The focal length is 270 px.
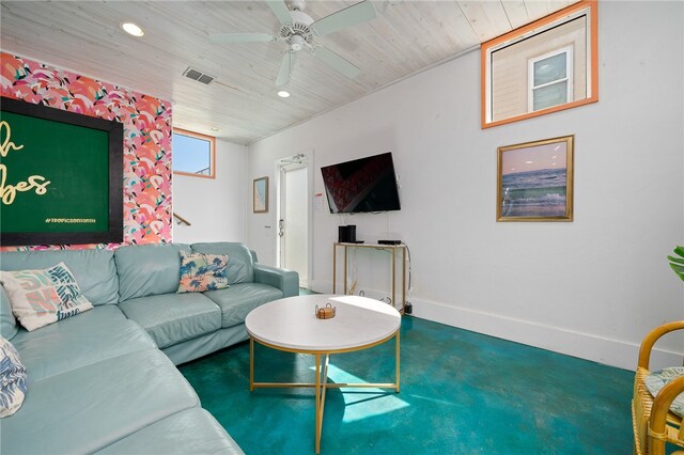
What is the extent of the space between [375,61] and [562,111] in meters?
1.73

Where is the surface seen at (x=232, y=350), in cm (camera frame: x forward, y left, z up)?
(223, 89, -101)

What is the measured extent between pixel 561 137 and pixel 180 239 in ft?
17.2

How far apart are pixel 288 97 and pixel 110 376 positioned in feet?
11.1

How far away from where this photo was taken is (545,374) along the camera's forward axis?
189cm

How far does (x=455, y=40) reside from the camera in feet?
8.20

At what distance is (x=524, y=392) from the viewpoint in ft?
5.53

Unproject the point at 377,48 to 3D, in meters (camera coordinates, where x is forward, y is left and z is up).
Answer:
(2.59, -0.34, 1.69)

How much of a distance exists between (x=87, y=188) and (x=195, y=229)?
6.35 feet

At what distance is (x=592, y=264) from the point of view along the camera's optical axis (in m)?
2.10

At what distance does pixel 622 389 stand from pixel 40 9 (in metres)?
4.93

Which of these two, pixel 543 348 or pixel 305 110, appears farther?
pixel 305 110

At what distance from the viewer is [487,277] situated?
8.49 ft

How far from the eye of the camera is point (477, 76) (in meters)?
2.63

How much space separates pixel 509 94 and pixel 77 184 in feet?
14.7

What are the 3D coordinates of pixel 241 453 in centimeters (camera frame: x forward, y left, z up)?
(74, 27, -61)

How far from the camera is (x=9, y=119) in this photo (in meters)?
2.58

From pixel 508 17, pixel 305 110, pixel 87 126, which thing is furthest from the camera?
pixel 305 110

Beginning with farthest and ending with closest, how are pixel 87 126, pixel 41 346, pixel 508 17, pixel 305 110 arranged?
pixel 305 110
pixel 87 126
pixel 508 17
pixel 41 346

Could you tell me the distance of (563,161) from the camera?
7.21 ft

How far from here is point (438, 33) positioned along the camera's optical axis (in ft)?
7.91

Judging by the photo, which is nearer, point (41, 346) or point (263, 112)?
point (41, 346)

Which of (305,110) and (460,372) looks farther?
(305,110)
